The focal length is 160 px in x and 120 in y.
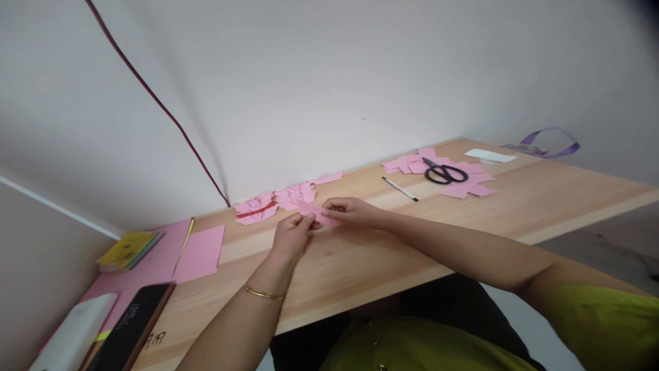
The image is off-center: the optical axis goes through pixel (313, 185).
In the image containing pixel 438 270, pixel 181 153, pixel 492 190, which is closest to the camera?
pixel 438 270

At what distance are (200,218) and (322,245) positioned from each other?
1.366ft

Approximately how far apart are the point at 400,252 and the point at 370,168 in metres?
0.326

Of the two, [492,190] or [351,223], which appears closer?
[351,223]

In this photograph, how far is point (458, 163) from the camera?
0.456 meters

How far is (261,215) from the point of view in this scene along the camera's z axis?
450 mm

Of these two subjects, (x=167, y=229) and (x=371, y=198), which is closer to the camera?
(x=371, y=198)

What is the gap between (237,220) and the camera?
0.465m

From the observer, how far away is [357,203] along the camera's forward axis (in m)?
0.311

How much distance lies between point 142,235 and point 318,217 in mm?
533

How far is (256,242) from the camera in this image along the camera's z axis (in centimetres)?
39.2

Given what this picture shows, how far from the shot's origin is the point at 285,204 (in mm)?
467

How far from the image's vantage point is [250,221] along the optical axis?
45.1 cm

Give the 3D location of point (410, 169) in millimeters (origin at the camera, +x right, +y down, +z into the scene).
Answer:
(289, -65, 485)

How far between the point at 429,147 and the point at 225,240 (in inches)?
28.75

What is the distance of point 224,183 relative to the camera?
0.466 m

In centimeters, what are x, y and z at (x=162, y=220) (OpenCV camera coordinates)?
(-47.7, 14.7, 51.6)

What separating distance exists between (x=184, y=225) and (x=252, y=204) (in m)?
0.239

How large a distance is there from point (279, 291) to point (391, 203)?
32.2cm

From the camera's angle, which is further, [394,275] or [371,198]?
[371,198]

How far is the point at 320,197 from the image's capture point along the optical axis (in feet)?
1.518

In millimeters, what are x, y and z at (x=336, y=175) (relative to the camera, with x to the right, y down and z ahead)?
(77, -43, 531)

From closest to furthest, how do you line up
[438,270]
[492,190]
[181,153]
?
[438,270] < [492,190] < [181,153]
